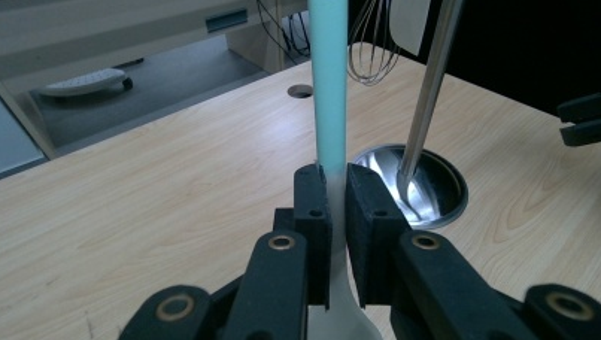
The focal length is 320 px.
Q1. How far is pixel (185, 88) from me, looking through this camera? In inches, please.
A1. about 69.2 inches

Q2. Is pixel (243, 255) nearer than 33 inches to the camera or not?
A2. yes

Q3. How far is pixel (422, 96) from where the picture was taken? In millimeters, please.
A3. about 323 millimeters

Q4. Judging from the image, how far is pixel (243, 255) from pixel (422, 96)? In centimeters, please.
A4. about 24.4 centimeters

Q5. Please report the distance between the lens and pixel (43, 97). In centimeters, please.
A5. about 173.2 centimeters

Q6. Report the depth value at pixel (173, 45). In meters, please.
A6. about 1.393 meters

